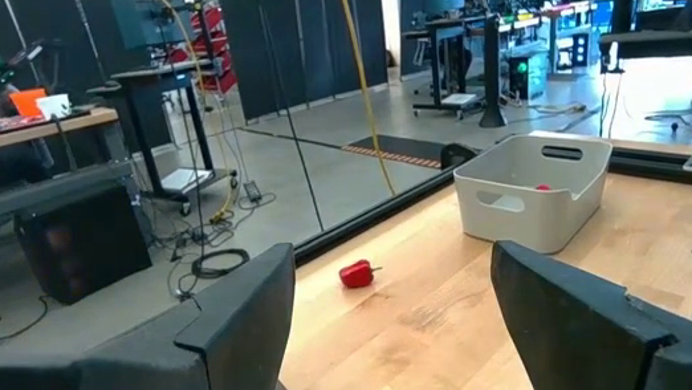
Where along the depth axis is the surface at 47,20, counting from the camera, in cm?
330.3 cm
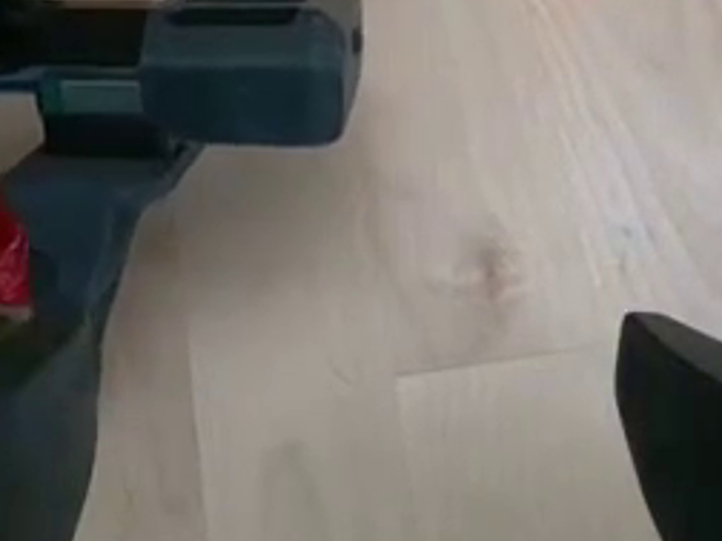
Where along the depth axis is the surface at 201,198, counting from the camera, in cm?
22.4 cm
